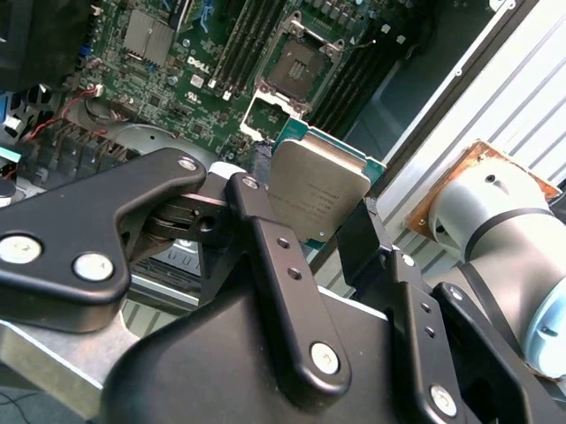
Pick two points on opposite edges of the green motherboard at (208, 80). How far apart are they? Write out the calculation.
Real size ≈ 30.4 cm
Edge pixels: (79, 80), (340, 80)
Size in the image = 340 - 79 = 261 px
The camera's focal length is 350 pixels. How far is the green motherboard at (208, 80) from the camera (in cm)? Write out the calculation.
Distance from the camera = focal length * real size / size in the image = 350 * 30.4 / 261 = 40.8 cm
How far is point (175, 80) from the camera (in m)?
0.403
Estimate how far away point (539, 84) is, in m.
0.432
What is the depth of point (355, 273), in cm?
13.0
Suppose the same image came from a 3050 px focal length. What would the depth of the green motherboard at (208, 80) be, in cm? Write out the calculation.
Distance from the camera = focal length * real size / size in the image = 3050 * 30.4 / 261 = 355.2 cm
